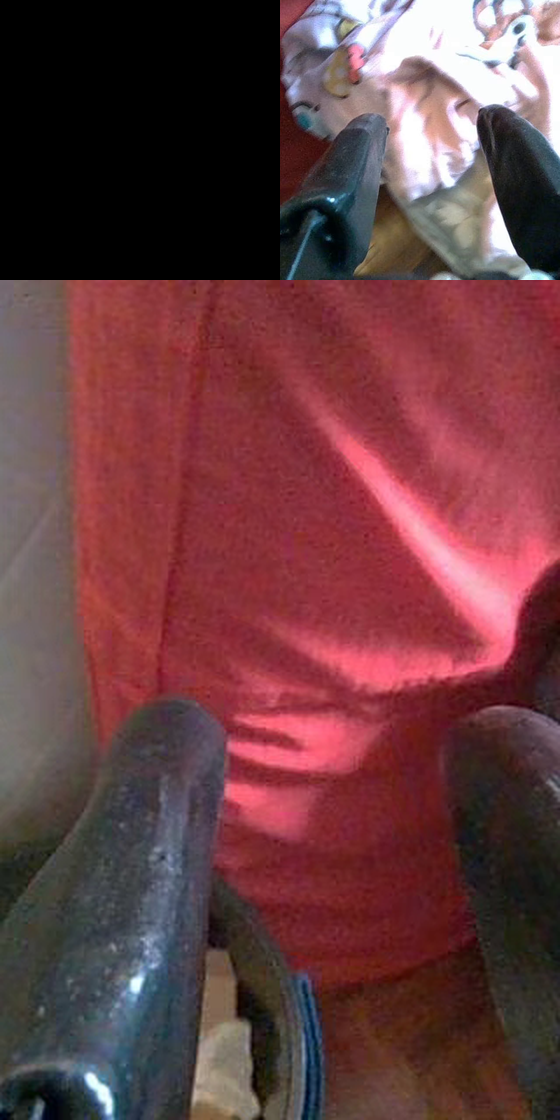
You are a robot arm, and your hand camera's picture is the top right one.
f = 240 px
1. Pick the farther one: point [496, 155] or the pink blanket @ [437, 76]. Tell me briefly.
Probably the pink blanket @ [437, 76].
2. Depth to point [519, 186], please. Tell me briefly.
Roughly 0.07 m.
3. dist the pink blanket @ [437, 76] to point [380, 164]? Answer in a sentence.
They're about 0.20 m apart.
